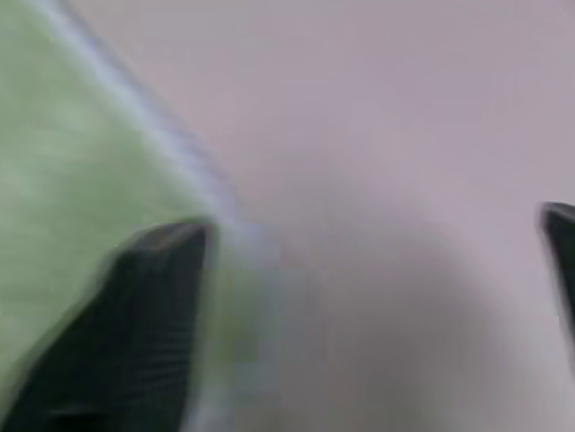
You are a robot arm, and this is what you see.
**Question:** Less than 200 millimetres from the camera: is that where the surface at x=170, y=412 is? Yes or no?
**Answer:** Yes.

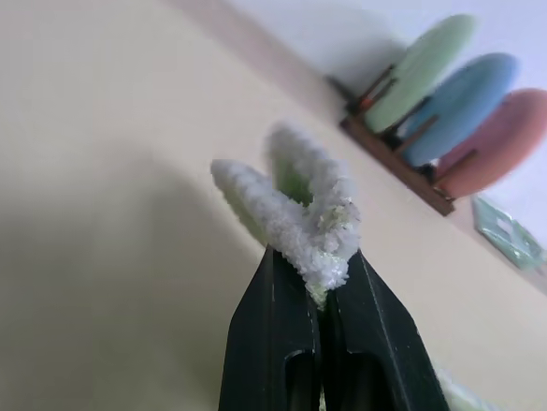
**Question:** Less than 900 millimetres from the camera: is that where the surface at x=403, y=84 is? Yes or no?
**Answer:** Yes.

